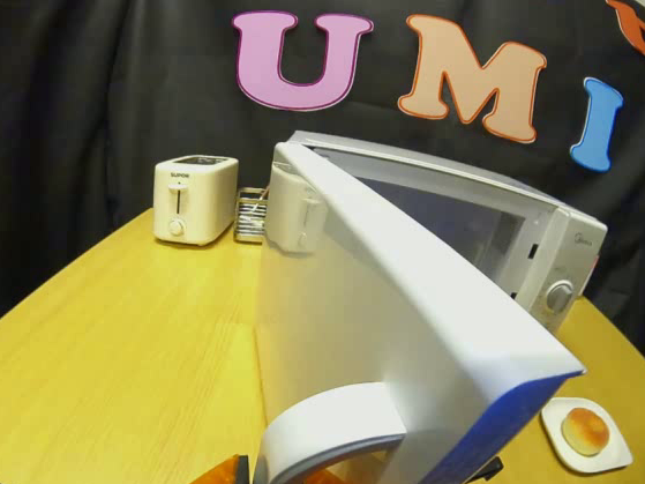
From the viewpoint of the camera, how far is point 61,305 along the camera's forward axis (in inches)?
15.27

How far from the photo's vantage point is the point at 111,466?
0.198 metres

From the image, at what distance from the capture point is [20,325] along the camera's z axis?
328 millimetres

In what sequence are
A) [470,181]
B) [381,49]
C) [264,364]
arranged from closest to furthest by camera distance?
[264,364], [470,181], [381,49]

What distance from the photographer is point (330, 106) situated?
78.3 cm

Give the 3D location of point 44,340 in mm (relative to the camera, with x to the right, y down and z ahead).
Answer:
(-313, 114, 316)

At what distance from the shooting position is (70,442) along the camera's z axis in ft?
0.674

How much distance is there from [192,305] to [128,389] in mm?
178

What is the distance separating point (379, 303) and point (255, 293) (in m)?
0.400

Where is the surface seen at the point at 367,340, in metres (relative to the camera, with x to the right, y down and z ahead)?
(0.018, 0.041, 0.134)

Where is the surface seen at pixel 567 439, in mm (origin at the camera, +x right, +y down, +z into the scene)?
(298, 232, 298)

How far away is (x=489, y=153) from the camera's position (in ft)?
2.593

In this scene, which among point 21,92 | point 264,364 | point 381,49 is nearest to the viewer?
point 264,364

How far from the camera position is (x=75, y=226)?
0.755 metres

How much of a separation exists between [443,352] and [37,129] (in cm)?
81.8

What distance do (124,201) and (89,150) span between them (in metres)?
0.178

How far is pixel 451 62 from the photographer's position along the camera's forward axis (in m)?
0.723

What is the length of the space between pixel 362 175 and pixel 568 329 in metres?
0.549

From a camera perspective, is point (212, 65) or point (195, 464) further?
point (212, 65)

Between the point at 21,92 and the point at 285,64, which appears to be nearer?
the point at 21,92

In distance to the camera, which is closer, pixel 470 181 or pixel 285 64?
pixel 470 181

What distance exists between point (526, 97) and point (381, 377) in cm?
91.0

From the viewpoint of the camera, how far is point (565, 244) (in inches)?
15.00
